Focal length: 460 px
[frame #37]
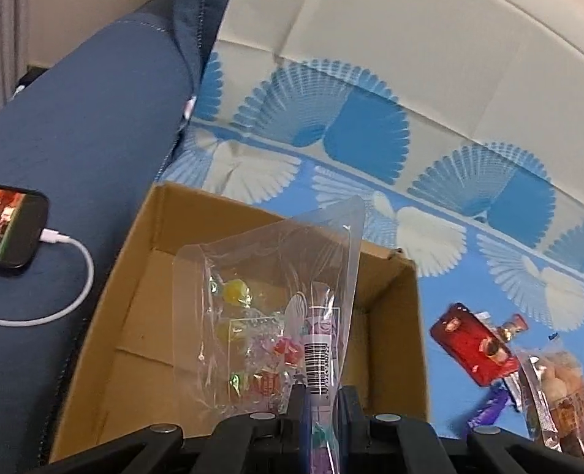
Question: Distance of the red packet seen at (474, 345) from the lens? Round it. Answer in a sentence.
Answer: The z-distance from the camera to the red packet seen at (474, 345) is 57 cm.

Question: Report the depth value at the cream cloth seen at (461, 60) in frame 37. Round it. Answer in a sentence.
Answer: From the lens, the cream cloth seen at (461, 60) in frame 37 is about 58 cm away.

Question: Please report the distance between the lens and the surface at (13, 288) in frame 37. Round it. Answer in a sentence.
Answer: The scene depth at the surface at (13, 288) in frame 37 is 29 cm.

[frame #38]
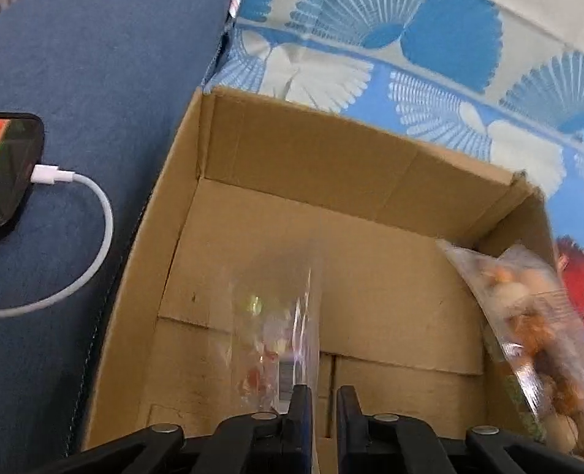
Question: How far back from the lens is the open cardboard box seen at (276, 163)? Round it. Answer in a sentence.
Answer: The z-distance from the camera to the open cardboard box seen at (276, 163) is 36 cm.

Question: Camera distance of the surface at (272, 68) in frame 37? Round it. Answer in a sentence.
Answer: Seen from the camera, the surface at (272, 68) in frame 37 lies at a depth of 61 cm.

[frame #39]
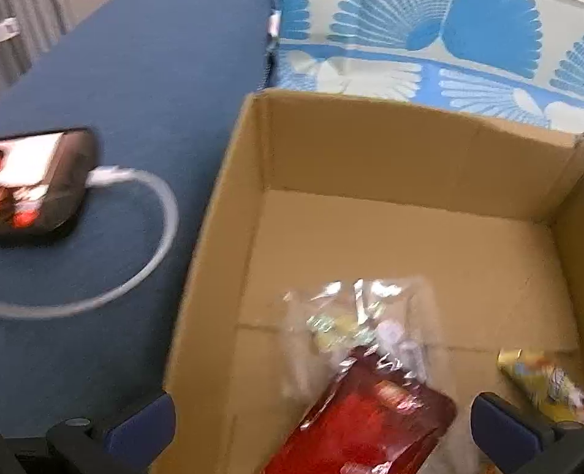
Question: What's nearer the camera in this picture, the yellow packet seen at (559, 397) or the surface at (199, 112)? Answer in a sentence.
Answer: In the depth comparison of the yellow packet seen at (559, 397) and the surface at (199, 112), the closer one is the yellow packet seen at (559, 397).

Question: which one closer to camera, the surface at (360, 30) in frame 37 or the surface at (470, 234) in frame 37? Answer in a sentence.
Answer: Depth-wise, of the surface at (360, 30) in frame 37 and the surface at (470, 234) in frame 37, the nearer is the surface at (360, 30) in frame 37.

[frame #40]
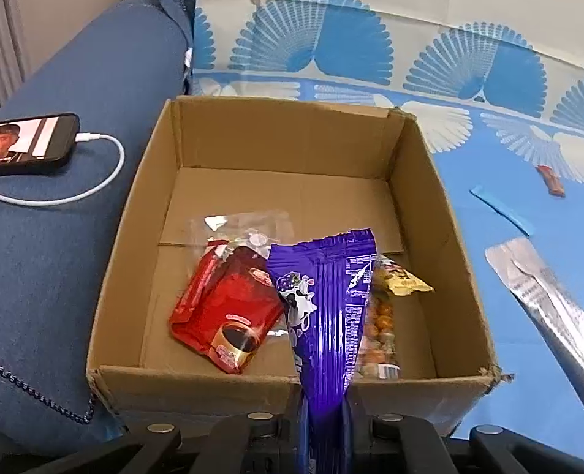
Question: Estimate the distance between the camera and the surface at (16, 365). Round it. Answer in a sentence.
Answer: The distance between the lens and the surface at (16, 365) is 26 cm.

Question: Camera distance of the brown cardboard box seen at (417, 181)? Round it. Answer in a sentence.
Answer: The image puts the brown cardboard box seen at (417, 181) at a depth of 47 cm.

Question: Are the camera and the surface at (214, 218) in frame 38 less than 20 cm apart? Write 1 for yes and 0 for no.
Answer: 0

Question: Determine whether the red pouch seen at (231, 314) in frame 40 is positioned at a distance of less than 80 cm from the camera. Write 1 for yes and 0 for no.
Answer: 1

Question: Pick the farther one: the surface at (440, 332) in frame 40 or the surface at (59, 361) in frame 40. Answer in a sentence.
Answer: Of the surface at (440, 332) in frame 40 and the surface at (59, 361) in frame 40, the camera is farther from the surface at (440, 332) in frame 40.

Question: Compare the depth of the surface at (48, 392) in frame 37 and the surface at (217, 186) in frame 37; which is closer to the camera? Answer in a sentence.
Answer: Between the surface at (48, 392) in frame 37 and the surface at (217, 186) in frame 37, the lens is nearest to the surface at (48, 392) in frame 37.

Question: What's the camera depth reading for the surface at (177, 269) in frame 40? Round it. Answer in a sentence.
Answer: The image puts the surface at (177, 269) in frame 40 at a depth of 45 cm.

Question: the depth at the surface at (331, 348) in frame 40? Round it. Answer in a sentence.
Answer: Measured from the camera, the surface at (331, 348) in frame 40 is 14 cm away.

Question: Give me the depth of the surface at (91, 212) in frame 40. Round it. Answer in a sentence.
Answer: The surface at (91, 212) in frame 40 is at a depth of 36 cm.

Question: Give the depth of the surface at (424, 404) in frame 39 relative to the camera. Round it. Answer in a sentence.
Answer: The surface at (424, 404) in frame 39 appears at a camera distance of 25 cm.

